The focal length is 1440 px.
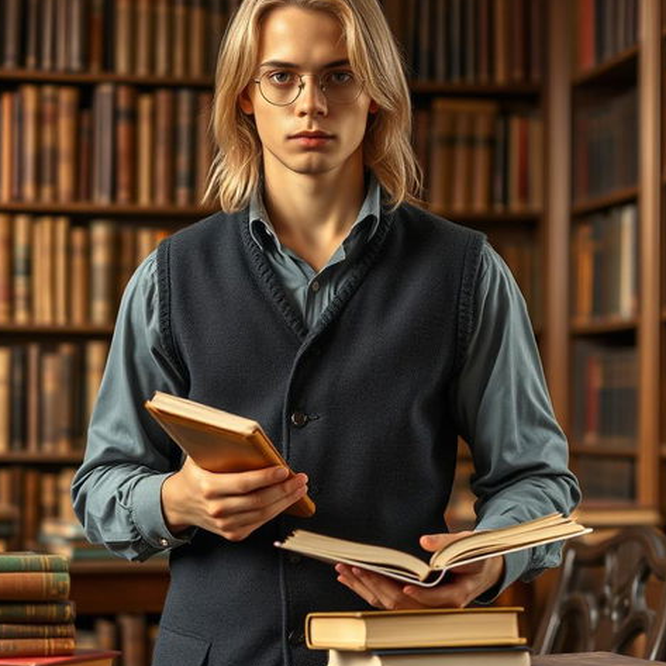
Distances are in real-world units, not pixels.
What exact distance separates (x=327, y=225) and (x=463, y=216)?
9.75ft

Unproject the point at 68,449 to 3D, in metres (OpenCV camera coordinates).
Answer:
(-0.83, 0.37, 4.50)

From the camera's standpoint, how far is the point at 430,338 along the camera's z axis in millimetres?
1684

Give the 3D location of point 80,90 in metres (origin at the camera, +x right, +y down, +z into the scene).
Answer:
(-0.82, -0.79, 4.69)

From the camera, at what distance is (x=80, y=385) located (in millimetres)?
4580

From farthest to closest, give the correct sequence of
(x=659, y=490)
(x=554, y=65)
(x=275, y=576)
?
(x=554, y=65)
(x=659, y=490)
(x=275, y=576)

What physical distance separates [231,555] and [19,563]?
37cm

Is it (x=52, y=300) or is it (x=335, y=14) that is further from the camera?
(x=52, y=300)

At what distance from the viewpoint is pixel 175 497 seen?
1.52m

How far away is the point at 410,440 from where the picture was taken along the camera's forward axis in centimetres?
167

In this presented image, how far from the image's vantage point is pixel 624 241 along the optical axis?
4.17 meters

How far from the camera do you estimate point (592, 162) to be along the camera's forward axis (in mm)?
4539

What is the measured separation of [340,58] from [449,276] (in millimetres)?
285

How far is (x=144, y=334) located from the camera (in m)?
1.76

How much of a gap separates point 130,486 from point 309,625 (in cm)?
35

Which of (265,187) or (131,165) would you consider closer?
(265,187)

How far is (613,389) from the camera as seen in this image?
14.0 ft

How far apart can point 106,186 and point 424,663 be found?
3435mm

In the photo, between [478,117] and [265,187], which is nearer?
[265,187]

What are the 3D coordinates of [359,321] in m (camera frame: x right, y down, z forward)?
(0.03, -0.01, 1.70)

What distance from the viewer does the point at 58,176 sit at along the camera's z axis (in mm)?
4523

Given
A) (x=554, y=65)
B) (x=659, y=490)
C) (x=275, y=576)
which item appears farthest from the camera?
(x=554, y=65)

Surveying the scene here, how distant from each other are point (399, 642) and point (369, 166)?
2.36ft
